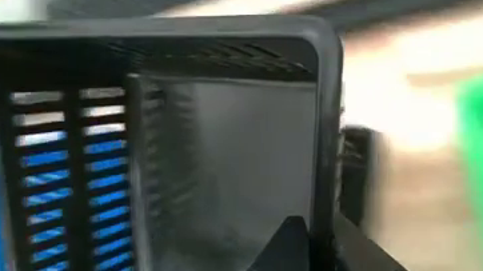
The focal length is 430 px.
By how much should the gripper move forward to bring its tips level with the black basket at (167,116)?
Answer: 0.050 m.
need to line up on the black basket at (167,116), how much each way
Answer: Left by 0.044 m / up by 0.017 m.
